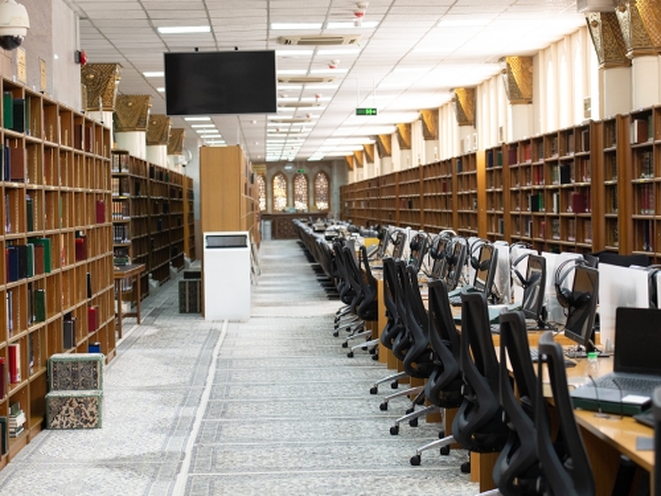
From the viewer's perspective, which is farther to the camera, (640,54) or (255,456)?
(640,54)

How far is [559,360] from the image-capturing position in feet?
8.79

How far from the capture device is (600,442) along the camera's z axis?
3.58 m

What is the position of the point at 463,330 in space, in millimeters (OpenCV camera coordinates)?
(601, 370, 4234)

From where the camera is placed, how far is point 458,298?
7246mm

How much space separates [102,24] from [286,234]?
99.1ft

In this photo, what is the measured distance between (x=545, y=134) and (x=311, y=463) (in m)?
7.95

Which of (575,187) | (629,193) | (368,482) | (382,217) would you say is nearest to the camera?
(368,482)

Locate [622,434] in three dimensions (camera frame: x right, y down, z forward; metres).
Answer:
(0.93, 0.59, 2.98)

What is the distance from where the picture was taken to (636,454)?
273 centimetres

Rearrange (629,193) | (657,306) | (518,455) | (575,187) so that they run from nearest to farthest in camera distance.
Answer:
(518,455), (657,306), (629,193), (575,187)

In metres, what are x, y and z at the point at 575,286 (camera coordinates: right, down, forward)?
(1.27, 0.20, 4.84)

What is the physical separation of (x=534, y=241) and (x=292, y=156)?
25697 mm

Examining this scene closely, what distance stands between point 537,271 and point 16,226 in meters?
3.22

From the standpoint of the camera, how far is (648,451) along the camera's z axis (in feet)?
9.00

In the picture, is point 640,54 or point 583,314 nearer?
point 583,314

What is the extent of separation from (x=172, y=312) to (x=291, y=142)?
1749cm

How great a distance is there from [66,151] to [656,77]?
6181mm

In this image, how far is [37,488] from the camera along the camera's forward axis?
16.1 ft

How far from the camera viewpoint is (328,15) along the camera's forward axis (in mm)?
10550

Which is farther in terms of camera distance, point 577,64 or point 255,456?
point 577,64

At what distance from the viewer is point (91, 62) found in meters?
13.3

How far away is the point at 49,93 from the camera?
829 centimetres
